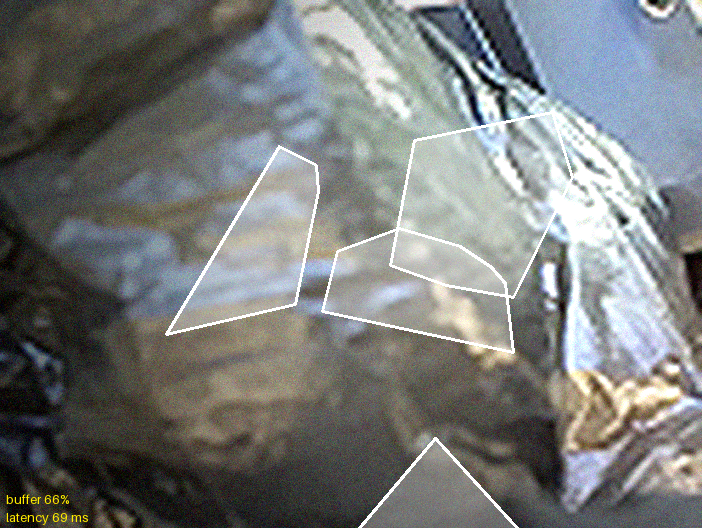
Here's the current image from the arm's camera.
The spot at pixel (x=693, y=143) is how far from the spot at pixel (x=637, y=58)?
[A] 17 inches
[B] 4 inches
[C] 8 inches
B
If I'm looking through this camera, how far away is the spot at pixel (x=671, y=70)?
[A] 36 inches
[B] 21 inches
B
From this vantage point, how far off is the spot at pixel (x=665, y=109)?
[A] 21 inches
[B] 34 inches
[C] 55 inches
A
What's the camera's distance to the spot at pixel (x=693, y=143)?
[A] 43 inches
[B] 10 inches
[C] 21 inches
C
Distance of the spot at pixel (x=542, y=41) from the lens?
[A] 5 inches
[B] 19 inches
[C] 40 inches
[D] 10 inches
B
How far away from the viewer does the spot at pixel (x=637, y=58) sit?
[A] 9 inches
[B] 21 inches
B
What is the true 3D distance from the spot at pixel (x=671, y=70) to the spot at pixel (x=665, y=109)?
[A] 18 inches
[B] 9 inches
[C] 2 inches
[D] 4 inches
C
